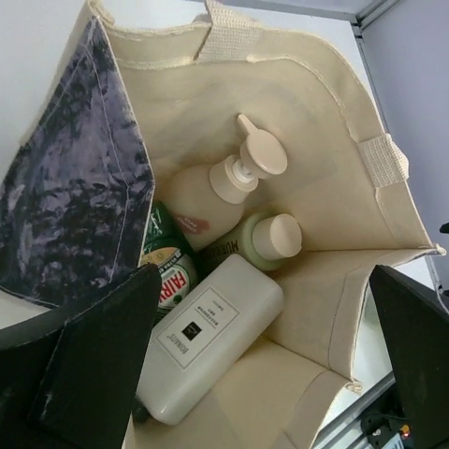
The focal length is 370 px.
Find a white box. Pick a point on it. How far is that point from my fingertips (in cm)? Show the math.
Where the fingertips would meet: at (268, 275), depth ≈ 14.9 cm
White box: at (210, 337), depth ≈ 33.9 cm
Forward = object depth - fingertip depth = 33.9 - 14.9 = 19.0 cm
Right of the fingertips ≈ -5.6 cm
Down from the fingertips ≈ 8.3 cm
Total distance = √(forward² + right² + down²) = √(19.0² + (-5.6)² + 8.3²) = 21.5 cm
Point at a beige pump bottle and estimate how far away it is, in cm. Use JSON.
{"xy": [217, 185], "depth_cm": 36.3}
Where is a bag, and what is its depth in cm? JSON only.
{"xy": [290, 103], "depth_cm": 30.8}
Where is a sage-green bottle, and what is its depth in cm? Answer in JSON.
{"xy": [269, 238], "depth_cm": 38.4}
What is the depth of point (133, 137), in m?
0.182
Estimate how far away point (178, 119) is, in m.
0.289
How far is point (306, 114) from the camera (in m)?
0.310
